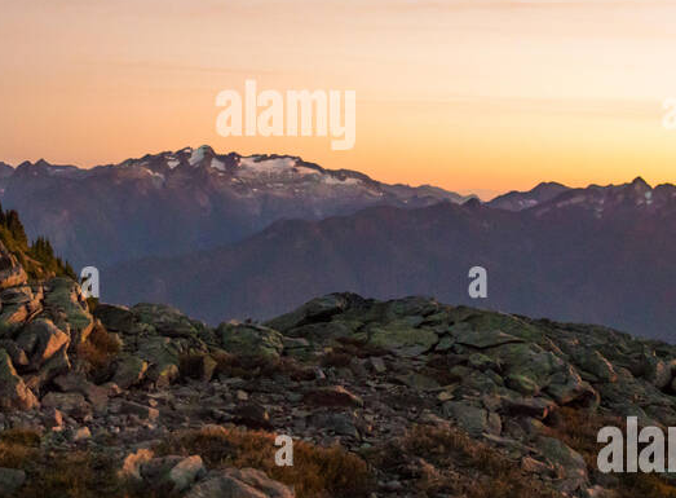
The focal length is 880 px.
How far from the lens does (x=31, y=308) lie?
73.9 feet

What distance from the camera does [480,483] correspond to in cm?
1746

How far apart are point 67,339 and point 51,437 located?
5178mm

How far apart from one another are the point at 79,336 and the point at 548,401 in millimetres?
13548

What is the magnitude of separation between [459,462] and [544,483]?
185 cm

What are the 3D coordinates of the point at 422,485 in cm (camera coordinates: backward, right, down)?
(-1691, 152, 434)

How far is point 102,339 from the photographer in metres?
24.1

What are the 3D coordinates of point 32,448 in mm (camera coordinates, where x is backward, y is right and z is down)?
(-16027, -5566, 3583)

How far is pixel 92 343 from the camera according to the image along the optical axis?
23590mm

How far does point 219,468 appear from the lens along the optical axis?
15748 millimetres

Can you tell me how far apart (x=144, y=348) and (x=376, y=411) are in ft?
22.0

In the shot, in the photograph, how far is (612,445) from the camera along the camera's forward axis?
24.6 m

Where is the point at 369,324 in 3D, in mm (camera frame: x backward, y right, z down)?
(-33892, 1104, 2767)

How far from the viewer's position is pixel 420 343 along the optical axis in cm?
3122

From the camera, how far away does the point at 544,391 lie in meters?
28.1

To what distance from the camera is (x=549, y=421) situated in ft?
84.4
